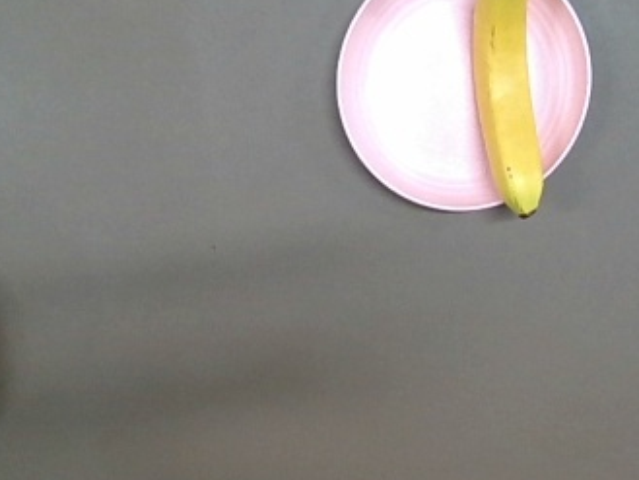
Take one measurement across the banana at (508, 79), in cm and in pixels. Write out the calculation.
Physical span ~ 4.0 cm
Opposite edges: (475, 81), (530, 78)
Span in the image = sqrt((530 - 475)**2 + (81 - 78)**2) = 55 px
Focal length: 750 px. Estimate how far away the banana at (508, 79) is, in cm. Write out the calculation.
Depth = focal length * physical span / span in the image = 750 * 4.0 / 55 = 54.5 cm
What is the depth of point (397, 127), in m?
0.608
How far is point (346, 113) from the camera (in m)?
0.594
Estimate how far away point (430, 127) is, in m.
0.609
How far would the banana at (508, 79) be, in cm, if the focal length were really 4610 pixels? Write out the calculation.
Depth = focal length * physical span / span in the image = 4610 * 4.0 / 55 = 335.3 cm
